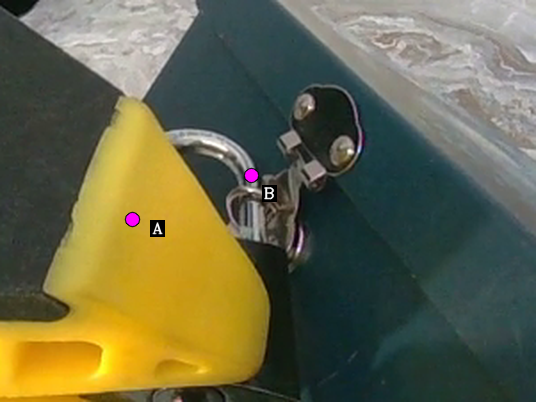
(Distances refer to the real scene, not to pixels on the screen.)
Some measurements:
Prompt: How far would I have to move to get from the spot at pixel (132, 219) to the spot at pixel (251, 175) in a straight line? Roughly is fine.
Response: 5 centimeters

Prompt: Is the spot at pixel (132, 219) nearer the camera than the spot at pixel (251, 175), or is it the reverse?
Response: the spot at pixel (132, 219)

